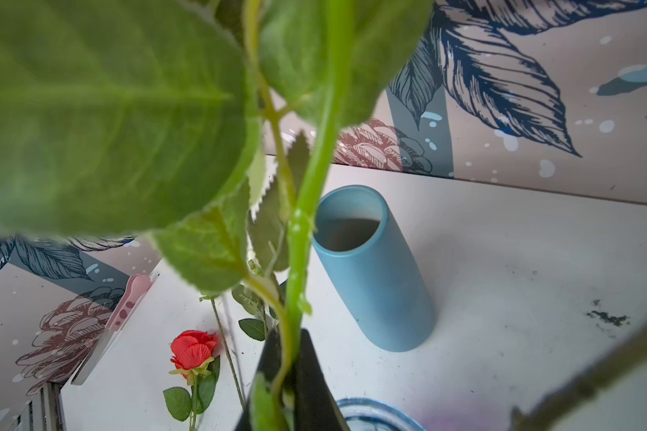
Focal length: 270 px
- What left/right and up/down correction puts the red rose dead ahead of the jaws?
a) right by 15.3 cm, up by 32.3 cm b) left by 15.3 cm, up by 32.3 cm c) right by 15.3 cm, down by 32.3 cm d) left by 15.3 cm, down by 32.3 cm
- d
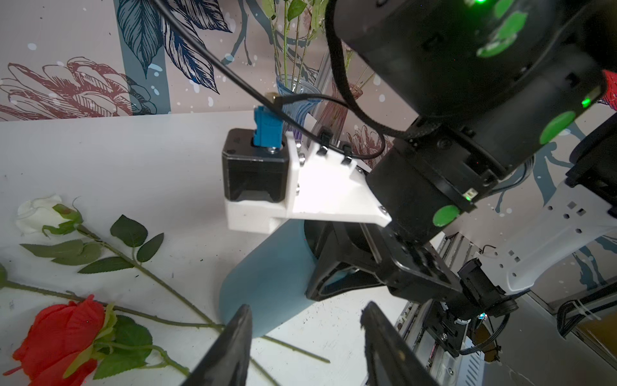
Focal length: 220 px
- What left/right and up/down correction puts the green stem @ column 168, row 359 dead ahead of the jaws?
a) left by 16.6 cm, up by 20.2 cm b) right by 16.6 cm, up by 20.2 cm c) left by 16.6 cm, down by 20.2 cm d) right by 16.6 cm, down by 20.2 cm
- c
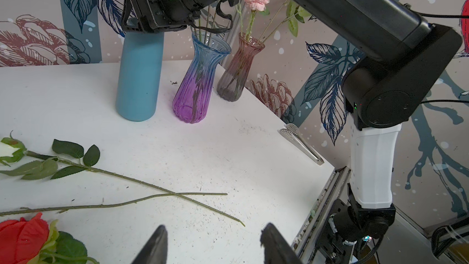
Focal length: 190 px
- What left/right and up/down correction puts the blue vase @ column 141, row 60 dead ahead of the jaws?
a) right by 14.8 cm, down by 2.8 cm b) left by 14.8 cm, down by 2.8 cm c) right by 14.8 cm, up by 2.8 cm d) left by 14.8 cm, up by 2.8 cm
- d
